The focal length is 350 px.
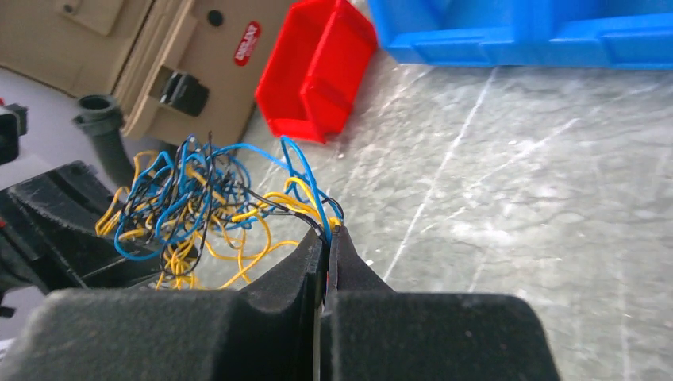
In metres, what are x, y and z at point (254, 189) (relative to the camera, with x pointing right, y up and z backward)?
(-0.140, -0.001, -0.547)

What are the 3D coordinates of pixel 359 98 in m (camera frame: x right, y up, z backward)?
(0.021, 0.114, -0.436)

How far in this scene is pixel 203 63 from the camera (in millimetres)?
536

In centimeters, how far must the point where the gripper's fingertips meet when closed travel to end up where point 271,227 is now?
35.1

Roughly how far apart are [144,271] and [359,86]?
0.320 meters

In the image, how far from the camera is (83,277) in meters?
0.244

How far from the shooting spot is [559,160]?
0.254 metres

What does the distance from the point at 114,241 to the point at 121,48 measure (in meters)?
0.612

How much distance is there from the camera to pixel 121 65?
2.222ft

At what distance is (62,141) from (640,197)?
86.8 centimetres

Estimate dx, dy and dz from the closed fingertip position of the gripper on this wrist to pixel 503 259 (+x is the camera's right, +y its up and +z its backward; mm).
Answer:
(128, -35, -111)

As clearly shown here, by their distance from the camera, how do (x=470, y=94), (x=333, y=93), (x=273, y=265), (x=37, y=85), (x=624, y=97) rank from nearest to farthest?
1. (x=624, y=97)
2. (x=470, y=94)
3. (x=333, y=93)
4. (x=273, y=265)
5. (x=37, y=85)

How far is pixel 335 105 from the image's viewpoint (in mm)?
417

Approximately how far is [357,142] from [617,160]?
0.253 metres

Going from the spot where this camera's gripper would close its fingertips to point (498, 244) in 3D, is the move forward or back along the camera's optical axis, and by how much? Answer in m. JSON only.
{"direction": "forward", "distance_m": 0.117}

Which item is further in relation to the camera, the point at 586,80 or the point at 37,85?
the point at 37,85

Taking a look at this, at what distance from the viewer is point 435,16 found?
1.207 ft

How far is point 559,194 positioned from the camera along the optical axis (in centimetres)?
24.7

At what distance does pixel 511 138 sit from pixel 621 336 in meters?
0.156

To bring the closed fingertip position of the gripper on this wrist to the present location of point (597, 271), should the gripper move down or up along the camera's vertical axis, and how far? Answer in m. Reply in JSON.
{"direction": "down", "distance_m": 0.035}

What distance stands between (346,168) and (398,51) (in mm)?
142

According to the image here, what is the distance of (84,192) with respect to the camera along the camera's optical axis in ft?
0.837

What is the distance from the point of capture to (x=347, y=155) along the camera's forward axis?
0.420 metres

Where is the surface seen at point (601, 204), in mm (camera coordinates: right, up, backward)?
(173, -10, -228)

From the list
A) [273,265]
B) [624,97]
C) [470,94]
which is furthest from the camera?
[273,265]

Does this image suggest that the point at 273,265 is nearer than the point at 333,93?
No

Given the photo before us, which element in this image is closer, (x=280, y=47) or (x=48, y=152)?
(x=280, y=47)
